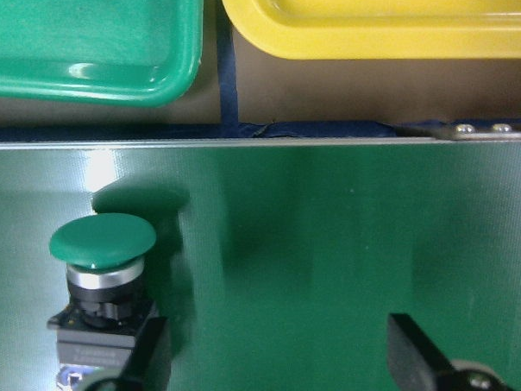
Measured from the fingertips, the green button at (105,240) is 76 millimeters away.
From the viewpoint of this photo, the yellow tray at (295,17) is 207 millimeters away.
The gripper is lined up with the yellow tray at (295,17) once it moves 13 millimeters to the right and 137 millimeters up.
